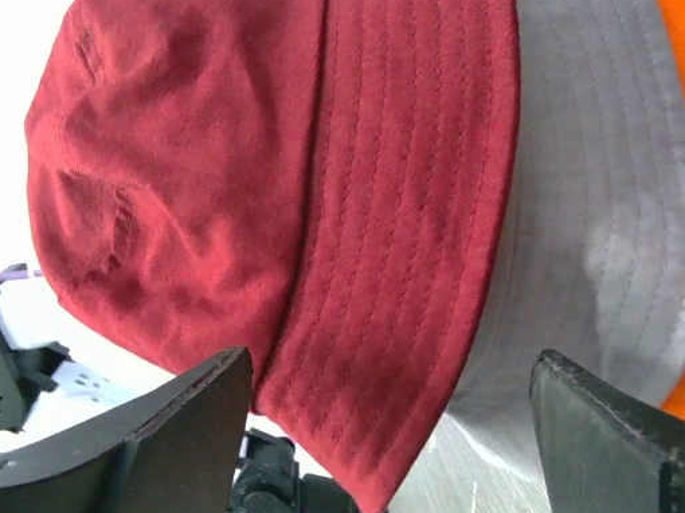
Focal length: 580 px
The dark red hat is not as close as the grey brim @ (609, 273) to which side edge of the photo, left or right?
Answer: right
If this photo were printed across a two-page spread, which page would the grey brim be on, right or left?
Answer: right
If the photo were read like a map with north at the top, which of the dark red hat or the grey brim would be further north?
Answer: the dark red hat
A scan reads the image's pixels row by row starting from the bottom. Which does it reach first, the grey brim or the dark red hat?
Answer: the grey brim
